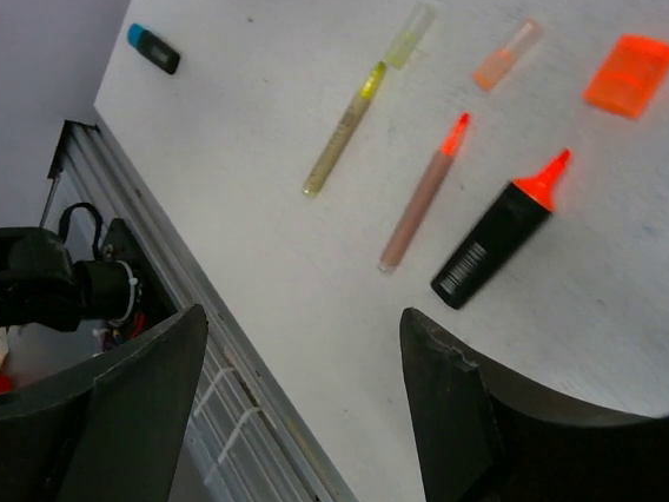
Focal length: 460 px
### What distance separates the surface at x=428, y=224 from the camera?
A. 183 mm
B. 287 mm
B

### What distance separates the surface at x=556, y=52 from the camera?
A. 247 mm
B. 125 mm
A

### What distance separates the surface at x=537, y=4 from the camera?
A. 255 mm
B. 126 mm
A

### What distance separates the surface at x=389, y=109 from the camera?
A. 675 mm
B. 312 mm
B

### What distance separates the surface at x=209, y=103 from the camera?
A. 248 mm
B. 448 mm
B

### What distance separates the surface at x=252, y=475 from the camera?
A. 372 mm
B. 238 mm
A

